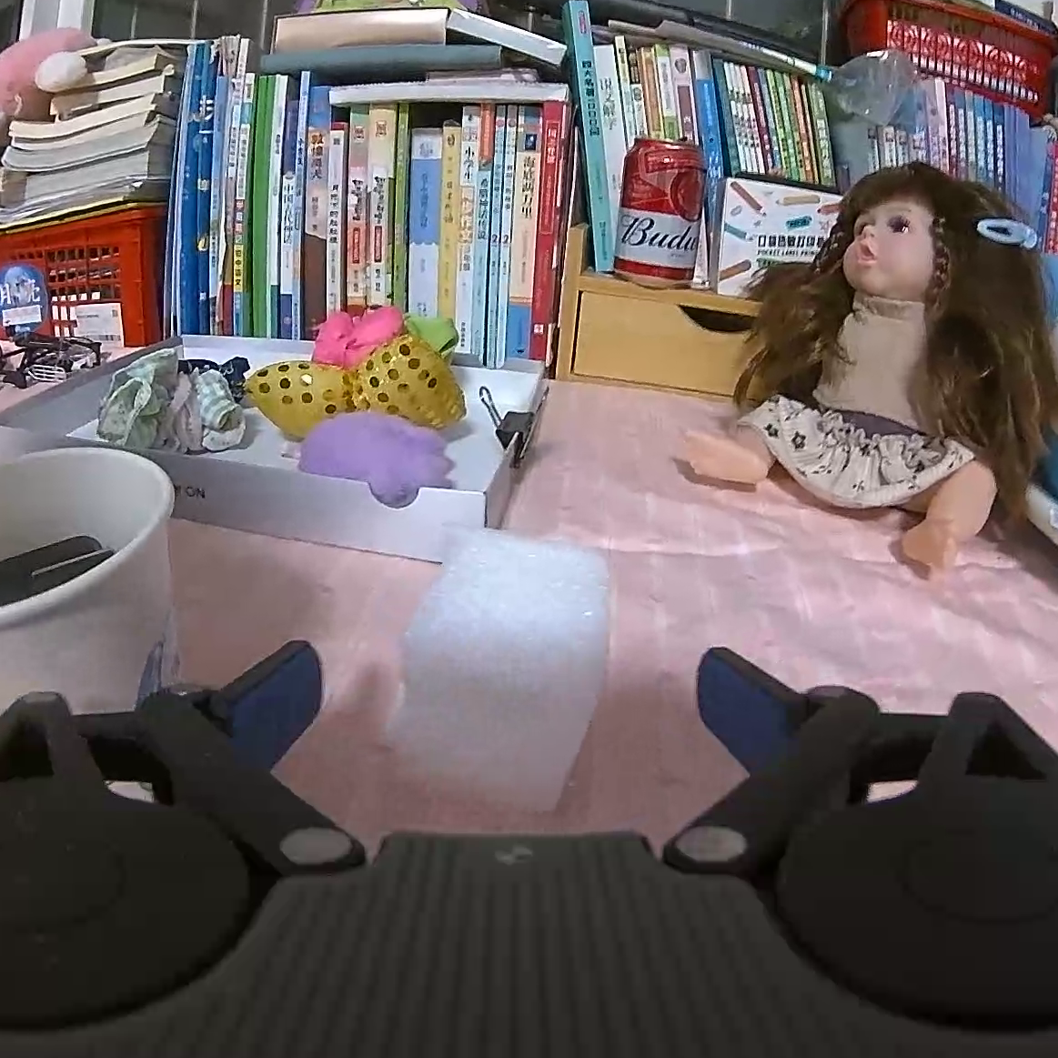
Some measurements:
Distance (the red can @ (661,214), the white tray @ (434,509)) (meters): 0.327
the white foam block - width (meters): 0.048
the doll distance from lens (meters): 0.354
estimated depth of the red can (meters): 0.472
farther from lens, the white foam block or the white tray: white tray
